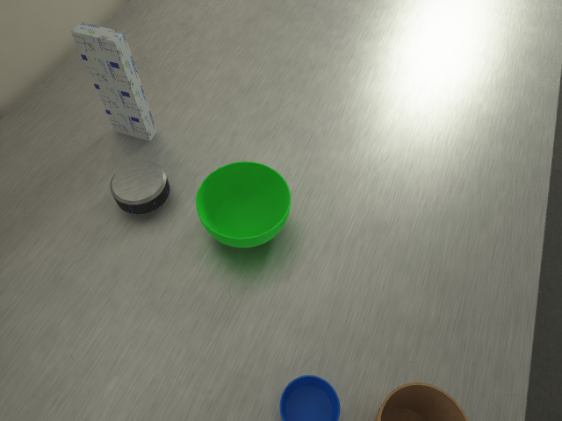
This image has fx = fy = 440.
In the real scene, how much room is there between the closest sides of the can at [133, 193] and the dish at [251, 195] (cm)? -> 6.5 centimeters
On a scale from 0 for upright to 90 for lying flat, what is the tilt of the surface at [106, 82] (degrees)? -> 0 degrees
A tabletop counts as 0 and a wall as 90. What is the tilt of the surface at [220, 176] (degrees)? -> 82 degrees
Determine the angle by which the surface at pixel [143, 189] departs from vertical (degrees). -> 90 degrees
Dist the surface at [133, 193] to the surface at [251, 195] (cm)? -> 17.8 centimeters
